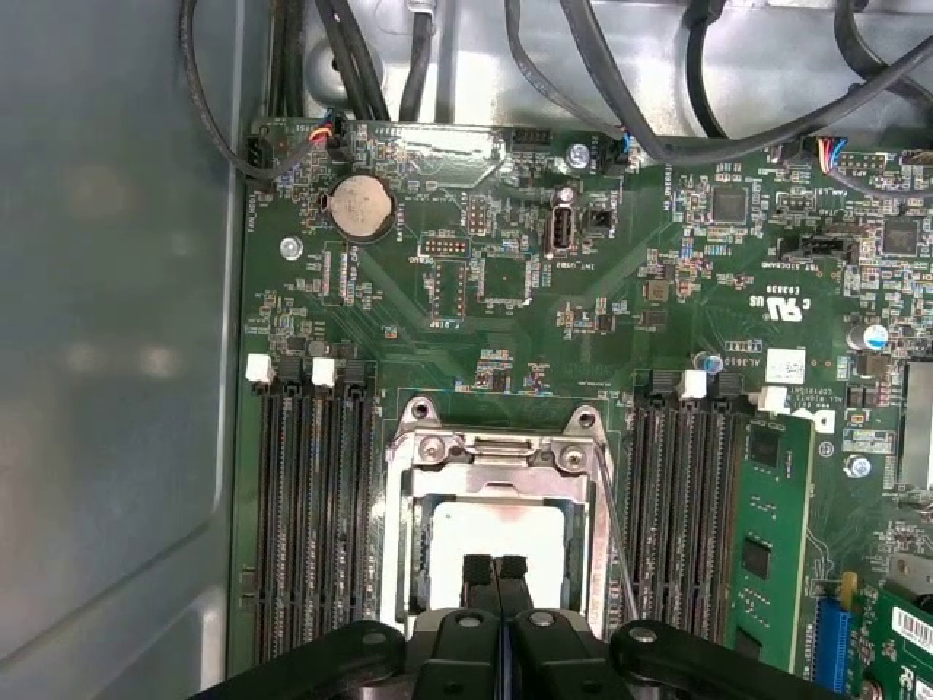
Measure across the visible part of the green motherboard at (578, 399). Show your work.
Real size ≈ 22.4 cm
Opposite edges: (239, 397), (904, 401)
Size in the image = √((904 − 239)² + (401 − 397)²) = 665 px
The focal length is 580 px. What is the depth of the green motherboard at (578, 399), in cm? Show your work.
Depth = focal length × real size / size in the image = 580 × 22.4 / 665 = 19.5 cm
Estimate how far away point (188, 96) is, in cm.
15.8
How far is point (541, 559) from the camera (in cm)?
18.7
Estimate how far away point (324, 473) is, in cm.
19.4
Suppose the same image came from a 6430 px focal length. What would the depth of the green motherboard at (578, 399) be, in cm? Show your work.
Depth = focal length × real size / size in the image = 6430 × 22.4 / 665 = 216.6 cm
